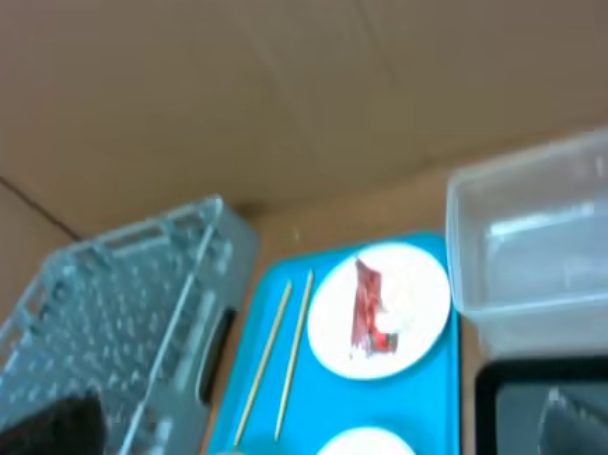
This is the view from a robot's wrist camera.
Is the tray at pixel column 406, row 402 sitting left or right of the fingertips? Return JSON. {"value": "right"}
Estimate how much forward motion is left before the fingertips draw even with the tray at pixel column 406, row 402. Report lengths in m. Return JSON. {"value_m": 0.298}
